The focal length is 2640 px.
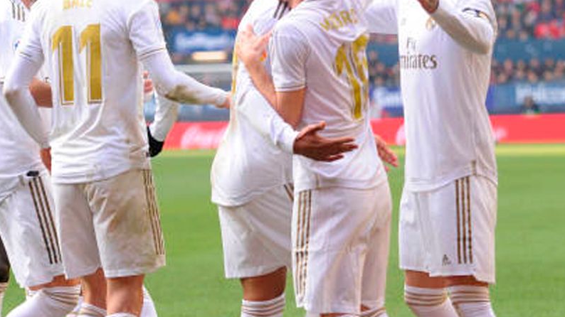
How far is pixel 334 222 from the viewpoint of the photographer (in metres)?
10.1

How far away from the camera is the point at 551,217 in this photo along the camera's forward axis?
3178 cm

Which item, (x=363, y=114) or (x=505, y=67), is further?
(x=505, y=67)

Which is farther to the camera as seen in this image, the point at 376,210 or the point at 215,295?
the point at 215,295

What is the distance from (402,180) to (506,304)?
22.7m

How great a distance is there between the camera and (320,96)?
10.1m

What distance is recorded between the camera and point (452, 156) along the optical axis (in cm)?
1105

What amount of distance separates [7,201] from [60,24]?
149 centimetres

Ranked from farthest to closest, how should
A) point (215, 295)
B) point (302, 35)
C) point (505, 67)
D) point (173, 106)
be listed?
point (505, 67) → point (215, 295) → point (173, 106) → point (302, 35)

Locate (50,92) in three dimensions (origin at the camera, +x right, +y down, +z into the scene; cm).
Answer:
(-104, -29, 1179)

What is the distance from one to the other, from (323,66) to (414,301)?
182cm

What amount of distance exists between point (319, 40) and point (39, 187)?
263 cm

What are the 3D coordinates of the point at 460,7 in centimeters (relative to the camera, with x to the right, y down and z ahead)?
(73, -62, 1086)

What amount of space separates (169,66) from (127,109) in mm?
381

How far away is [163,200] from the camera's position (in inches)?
1508

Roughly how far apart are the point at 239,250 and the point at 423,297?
864 mm

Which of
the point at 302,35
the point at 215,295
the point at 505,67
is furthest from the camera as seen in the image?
the point at 505,67

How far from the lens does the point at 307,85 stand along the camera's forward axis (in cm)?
1003

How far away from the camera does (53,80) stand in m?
11.0

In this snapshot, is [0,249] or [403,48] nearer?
[403,48]

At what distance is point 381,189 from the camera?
10419 mm

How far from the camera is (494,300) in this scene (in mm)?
19618

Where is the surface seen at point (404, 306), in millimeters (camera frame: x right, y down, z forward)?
(901, 1095, 19505)
